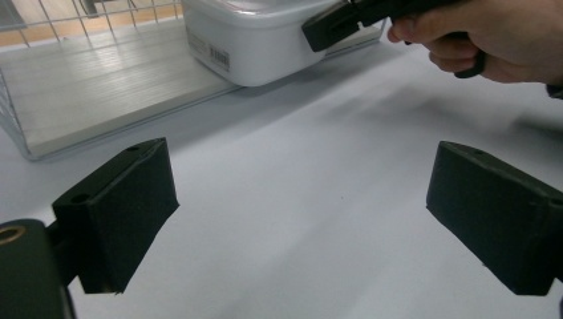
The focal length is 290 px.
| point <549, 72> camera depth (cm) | 22 |
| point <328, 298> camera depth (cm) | 15 |
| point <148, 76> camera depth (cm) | 26 |
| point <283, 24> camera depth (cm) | 22 |
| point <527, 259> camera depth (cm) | 7 |
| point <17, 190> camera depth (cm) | 18 |
